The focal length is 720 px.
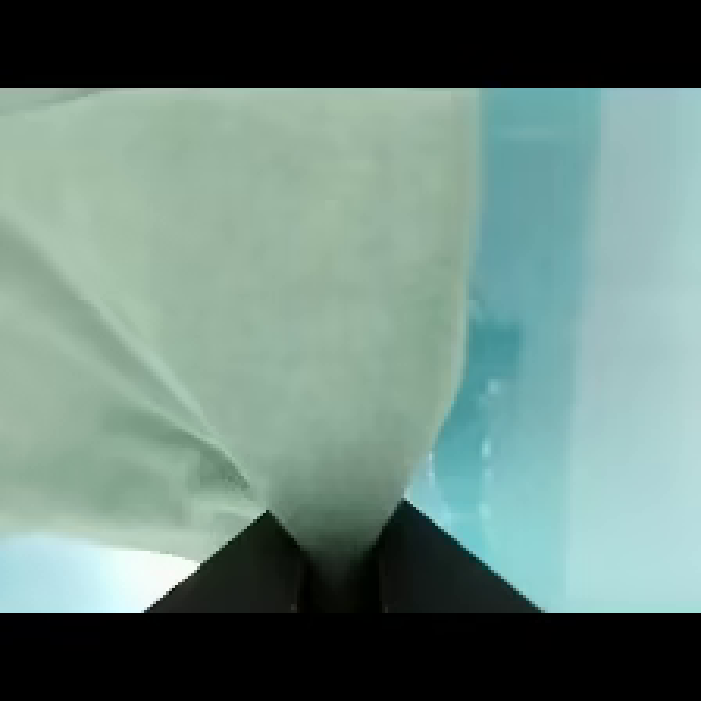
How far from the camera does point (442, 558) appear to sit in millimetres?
122

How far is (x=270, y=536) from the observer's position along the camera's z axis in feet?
0.441

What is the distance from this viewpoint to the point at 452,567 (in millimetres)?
119

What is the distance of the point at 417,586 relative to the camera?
0.371 feet

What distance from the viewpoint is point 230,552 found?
0.411 ft

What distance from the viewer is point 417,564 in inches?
4.75

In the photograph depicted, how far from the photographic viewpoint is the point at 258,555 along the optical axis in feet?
0.410
